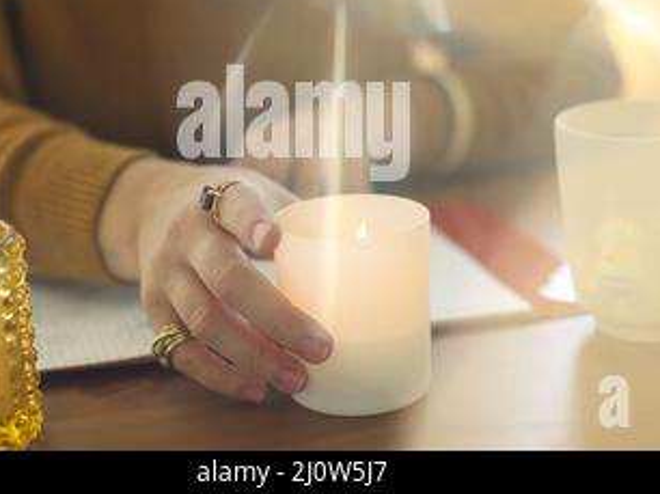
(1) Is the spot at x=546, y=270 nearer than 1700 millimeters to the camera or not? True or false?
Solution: True.
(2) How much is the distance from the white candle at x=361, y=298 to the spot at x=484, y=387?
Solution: 65 millimeters.
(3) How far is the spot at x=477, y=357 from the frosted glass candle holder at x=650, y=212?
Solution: 89 millimeters.
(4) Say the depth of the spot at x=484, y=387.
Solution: 640 millimeters.
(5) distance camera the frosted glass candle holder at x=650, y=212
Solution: 651 millimeters.
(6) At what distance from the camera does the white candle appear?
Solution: 615 millimeters.
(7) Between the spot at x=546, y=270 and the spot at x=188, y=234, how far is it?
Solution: 174 millimeters.
